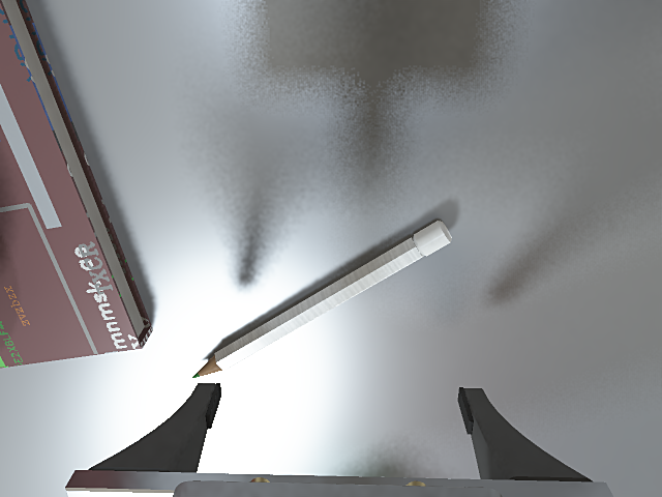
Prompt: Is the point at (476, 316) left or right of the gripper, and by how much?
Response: right 1.8 inches

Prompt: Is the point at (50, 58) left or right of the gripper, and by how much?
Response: left 3.2 inches

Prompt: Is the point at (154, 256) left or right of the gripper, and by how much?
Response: left 2.4 inches

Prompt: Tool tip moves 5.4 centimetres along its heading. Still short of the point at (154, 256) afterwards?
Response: no

